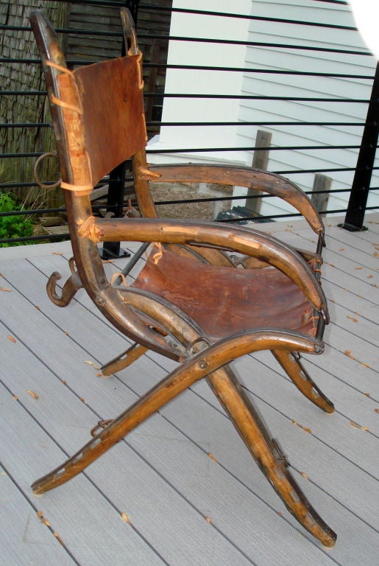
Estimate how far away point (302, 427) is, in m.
1.982
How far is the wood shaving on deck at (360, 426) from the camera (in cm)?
201.8
